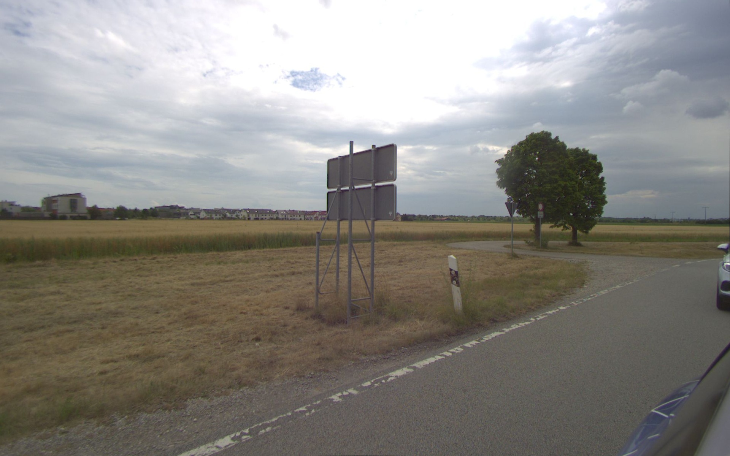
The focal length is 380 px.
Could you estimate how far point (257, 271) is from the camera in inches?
474

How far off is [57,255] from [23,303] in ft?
29.4

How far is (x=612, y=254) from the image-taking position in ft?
70.1

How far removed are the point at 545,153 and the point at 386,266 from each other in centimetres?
1966

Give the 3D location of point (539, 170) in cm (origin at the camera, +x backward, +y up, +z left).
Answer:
(-2657, 357, -1261)

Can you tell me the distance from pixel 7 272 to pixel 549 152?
101 ft

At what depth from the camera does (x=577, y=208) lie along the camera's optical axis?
30.6 meters

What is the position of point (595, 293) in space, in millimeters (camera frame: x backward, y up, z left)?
(-8239, -1461, -5149)

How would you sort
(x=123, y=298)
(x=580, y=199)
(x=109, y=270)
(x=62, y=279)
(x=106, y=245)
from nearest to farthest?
1. (x=123, y=298)
2. (x=62, y=279)
3. (x=109, y=270)
4. (x=106, y=245)
5. (x=580, y=199)

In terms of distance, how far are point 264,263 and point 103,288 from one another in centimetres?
538

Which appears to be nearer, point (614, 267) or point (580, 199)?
point (614, 267)

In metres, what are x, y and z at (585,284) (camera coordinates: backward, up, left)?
(-9.59, -1.49, -5.72)

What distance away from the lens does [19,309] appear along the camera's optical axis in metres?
6.92

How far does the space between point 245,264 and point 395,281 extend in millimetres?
5809

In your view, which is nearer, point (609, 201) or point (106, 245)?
point (106, 245)

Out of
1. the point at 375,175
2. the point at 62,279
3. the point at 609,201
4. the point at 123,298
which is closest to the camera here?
the point at 375,175

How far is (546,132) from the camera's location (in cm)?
2748

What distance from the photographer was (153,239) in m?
18.5

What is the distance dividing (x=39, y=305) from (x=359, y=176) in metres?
6.49

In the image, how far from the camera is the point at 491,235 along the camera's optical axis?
1638 inches

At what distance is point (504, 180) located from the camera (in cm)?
2844

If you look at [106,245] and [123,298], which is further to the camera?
[106,245]

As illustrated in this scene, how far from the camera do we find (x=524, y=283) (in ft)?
32.0
